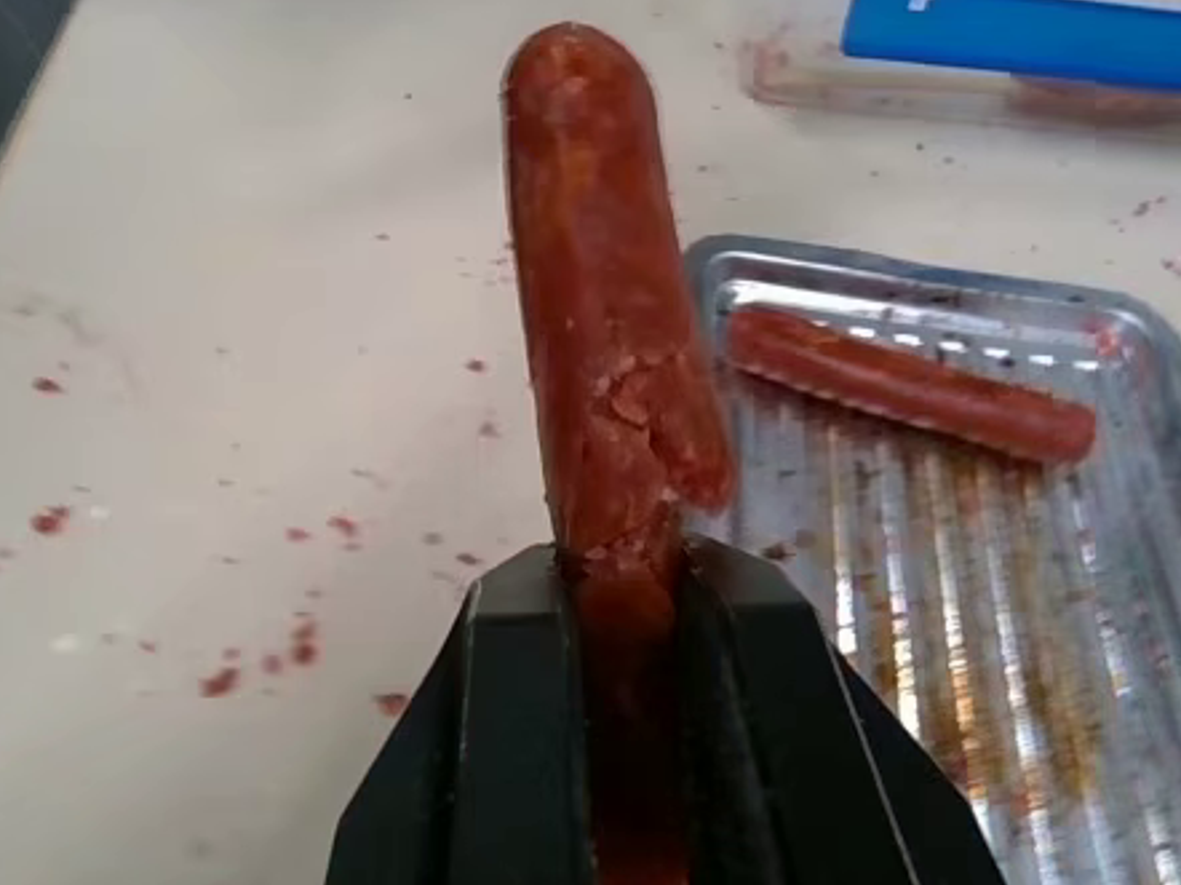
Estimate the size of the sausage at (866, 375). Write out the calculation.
True span ≈ 9.3 cm
Endpoints: (727, 332), (1092, 445)
Span in pixels = sqrt((1092 - 727)^2 + (445 - 332)^2) = 382 px
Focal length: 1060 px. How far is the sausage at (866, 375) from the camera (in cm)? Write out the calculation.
Depth = focal length * true span / span in pixels = 1060 * 9.3 / 382 = 25.8 cm
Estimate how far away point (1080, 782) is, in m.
0.21
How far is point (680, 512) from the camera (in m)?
0.09
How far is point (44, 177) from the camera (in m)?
0.28
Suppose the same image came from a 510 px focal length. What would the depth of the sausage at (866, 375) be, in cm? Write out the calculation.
Depth = focal length * true span / span in pixels = 510 * 9.3 / 382 = 12.4 cm
